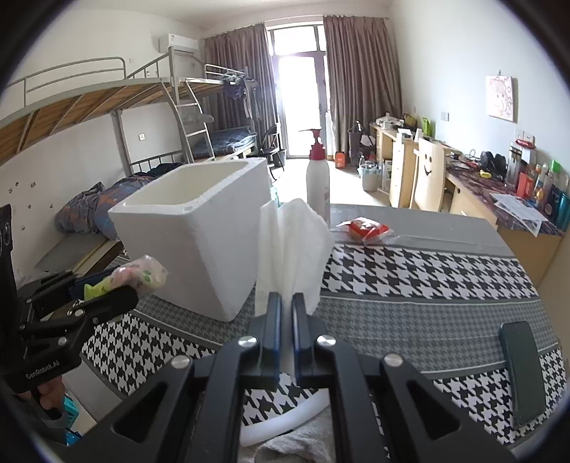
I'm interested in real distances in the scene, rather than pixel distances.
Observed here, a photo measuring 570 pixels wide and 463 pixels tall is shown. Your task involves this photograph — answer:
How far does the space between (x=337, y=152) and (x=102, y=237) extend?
3298 mm

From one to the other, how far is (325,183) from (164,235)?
0.247 m

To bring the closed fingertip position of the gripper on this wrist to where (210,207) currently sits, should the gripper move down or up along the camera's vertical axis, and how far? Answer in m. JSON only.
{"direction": "up", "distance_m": 0.069}

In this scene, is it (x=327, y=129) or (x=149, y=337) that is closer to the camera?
(x=149, y=337)

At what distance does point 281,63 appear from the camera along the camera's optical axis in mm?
2839

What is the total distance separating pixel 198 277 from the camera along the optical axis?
21.9 centimetres

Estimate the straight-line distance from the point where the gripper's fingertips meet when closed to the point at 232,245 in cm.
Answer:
13.3

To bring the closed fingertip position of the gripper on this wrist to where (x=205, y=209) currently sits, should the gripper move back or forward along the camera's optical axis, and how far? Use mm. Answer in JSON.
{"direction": "forward", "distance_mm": 60}

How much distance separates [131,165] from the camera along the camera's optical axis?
6.706 ft

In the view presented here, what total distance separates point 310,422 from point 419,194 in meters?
1.326

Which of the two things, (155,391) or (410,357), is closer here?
(155,391)

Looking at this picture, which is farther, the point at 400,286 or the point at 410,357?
the point at 400,286

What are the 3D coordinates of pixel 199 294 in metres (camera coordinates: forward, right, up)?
(0.242, -0.103, -0.062)

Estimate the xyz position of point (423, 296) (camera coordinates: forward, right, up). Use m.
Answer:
(0.263, 0.198, -0.077)

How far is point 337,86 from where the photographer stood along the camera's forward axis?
109.74 inches

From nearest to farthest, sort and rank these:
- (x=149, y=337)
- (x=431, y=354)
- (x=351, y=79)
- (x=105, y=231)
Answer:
(x=431, y=354) → (x=149, y=337) → (x=105, y=231) → (x=351, y=79)

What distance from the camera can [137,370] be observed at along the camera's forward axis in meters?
0.199

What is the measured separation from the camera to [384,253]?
13.79 inches

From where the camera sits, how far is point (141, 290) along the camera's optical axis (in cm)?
12.7

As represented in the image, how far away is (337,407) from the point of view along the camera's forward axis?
0.160ft

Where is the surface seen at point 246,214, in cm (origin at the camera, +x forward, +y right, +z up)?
(26.7, -4.8, 3.5)

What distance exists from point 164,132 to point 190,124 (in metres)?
1.028

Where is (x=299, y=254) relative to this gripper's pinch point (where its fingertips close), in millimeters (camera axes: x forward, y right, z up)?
(4, 7, 30)

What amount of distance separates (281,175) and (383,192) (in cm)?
148.6

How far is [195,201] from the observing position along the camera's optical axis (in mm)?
190

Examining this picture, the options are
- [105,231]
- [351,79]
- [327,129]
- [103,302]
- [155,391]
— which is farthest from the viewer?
[327,129]

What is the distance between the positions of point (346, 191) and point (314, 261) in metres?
2.525
